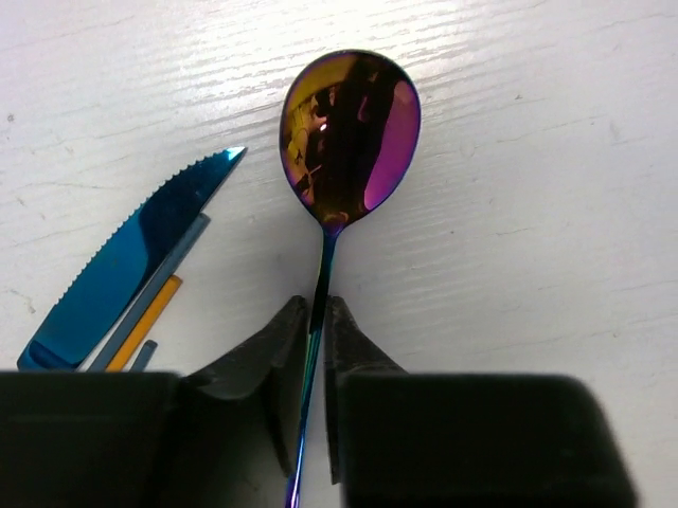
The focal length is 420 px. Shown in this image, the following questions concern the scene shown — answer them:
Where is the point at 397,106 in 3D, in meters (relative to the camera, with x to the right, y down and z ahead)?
(0.018, -0.040, 0.110)

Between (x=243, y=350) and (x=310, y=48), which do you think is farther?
(x=310, y=48)

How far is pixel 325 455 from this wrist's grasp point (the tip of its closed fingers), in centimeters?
7.0

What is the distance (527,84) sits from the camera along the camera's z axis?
126mm

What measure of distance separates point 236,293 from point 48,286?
68mm

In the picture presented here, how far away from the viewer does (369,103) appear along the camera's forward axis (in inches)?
4.30

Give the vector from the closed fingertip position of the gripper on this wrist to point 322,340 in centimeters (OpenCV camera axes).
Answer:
(0.2, 1.4, 0.5)

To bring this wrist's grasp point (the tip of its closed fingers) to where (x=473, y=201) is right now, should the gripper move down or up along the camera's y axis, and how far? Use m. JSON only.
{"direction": "up", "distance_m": 0.036}

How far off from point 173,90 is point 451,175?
92 mm

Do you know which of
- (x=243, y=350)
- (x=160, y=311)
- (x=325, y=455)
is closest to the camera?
(x=243, y=350)

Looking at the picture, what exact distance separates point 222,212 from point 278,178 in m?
0.022

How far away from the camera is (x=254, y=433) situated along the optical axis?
0.213ft

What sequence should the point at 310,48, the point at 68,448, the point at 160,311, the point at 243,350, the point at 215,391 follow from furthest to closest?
the point at 160,311 → the point at 310,48 → the point at 243,350 → the point at 215,391 → the point at 68,448

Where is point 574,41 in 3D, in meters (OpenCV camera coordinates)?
(0.072, -0.064, 0.122)

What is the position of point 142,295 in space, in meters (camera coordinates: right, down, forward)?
(-0.067, 0.013, 0.148)

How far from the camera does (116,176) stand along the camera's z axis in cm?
13.5

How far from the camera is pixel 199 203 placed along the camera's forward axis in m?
0.137

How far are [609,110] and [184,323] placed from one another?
0.522 ft

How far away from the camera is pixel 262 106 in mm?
128

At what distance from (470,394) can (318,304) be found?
11.6cm

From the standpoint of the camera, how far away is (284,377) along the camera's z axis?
0.314 ft

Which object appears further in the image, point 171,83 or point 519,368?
point 519,368

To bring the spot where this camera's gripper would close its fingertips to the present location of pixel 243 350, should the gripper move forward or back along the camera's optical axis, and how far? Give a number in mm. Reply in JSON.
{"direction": "back", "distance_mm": 57}

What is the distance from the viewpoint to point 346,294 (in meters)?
0.149

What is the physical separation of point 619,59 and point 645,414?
0.136m

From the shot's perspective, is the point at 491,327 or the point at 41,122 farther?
the point at 491,327

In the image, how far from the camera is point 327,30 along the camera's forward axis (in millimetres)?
121
